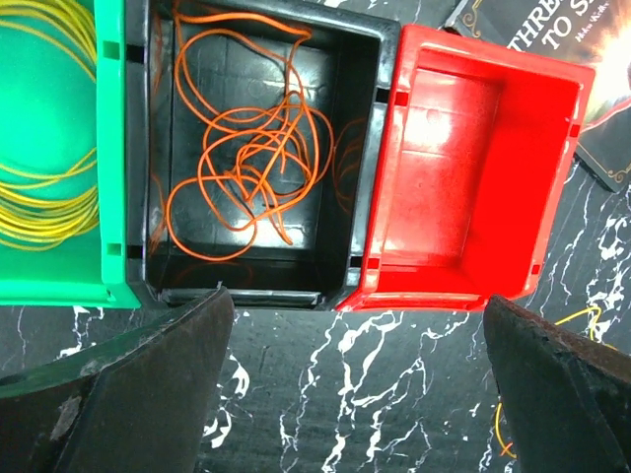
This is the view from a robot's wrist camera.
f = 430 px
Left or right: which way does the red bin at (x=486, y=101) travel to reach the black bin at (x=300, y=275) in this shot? left
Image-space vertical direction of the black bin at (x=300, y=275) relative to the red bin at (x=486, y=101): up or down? down
